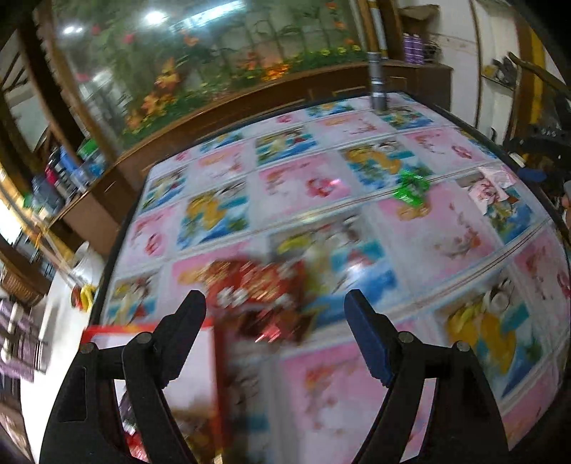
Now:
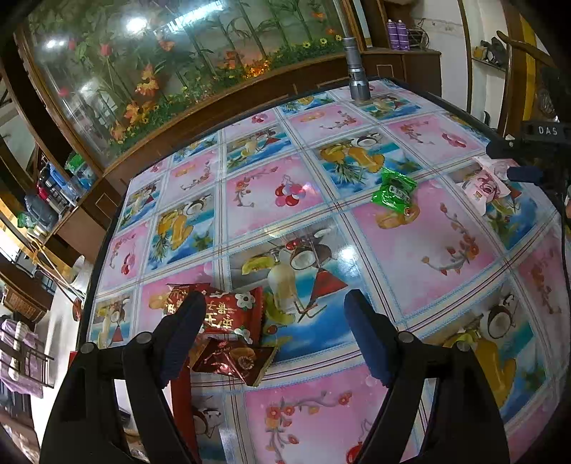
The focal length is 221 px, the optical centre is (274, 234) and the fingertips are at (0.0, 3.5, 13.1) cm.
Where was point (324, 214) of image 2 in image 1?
[352, 205]
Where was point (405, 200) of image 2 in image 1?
[420, 198]
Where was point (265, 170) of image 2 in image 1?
[296, 165]
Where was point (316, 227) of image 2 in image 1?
[346, 215]
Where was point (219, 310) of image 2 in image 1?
[259, 283]
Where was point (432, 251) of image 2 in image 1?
[442, 240]
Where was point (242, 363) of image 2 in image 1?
[284, 329]
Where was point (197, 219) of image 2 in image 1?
[231, 204]
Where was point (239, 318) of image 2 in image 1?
[280, 289]
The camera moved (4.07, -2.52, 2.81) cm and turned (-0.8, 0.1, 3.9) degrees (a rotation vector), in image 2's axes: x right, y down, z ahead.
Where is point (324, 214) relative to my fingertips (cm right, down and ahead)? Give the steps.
Match in image 1: (352, 205)
Lens distortion: too large to triangulate
Depth ~ 23.8 cm
Right of the camera = (x - centre x) * depth / focal length = (324 - 274) * 23.8 / 221 = 5.4 cm
Down from the camera = (y - centre y) * depth / focal length = (214 - 234) * 23.8 / 221 = -2.2 cm
From the fingertips = (right, down, depth) - fingertips = (5.4, -2.2, 23.8) - (0.0, 3.5, 13.1) = (5.4, -5.7, 10.7) cm
Between the fingers? no
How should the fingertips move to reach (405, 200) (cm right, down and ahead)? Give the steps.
Match in image 1: (420, 198)
Lens distortion: too large to triangulate
Depth ~ 19.7 cm
Right of the camera ~ 13.5 cm
Down from the camera ~ -3.5 cm
From the fingertips = (right, down, depth) - fingertips = (13.5, -3.5, 19.7) - (0.0, 3.5, 13.1) = (13.5, -7.0, 6.6) cm
Between the fingers? no
